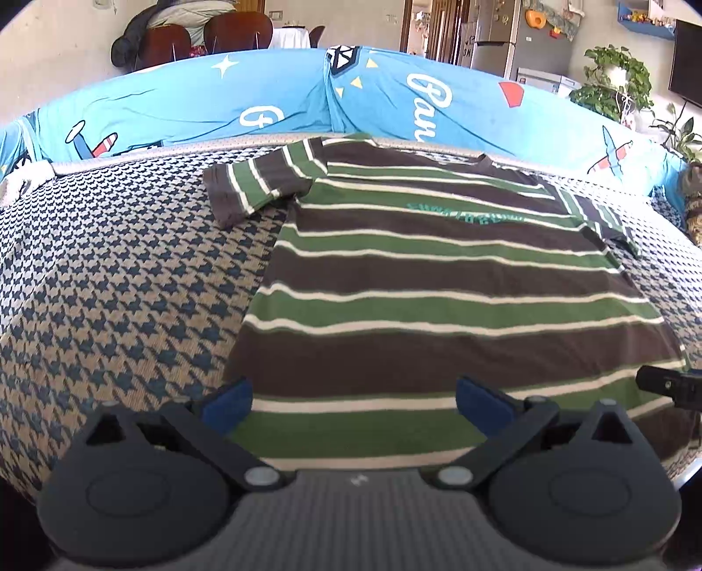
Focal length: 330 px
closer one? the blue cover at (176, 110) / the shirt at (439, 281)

the shirt

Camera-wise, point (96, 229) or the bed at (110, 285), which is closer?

the bed at (110, 285)

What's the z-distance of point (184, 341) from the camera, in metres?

~0.187 m

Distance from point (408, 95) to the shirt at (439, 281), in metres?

~0.420 m

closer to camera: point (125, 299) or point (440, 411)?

point (440, 411)

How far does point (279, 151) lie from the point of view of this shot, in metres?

~0.412 m

